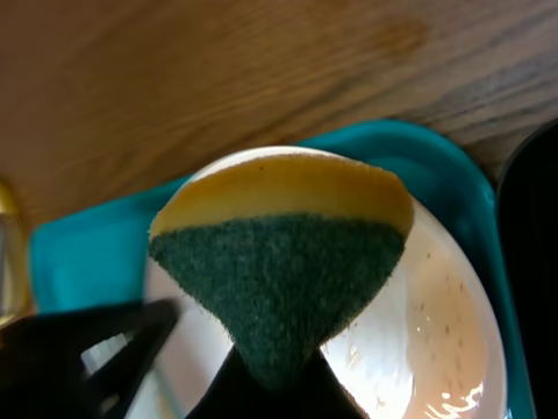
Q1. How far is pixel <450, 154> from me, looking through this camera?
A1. 5.5 inches.

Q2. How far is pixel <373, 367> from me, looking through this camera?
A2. 6.9 inches.

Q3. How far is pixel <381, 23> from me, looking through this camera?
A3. 6.5 inches.

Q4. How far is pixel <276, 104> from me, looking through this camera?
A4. 7.9 inches.

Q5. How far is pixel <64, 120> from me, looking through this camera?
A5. 12.9 inches.

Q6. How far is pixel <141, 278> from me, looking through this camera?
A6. 11.3 inches.

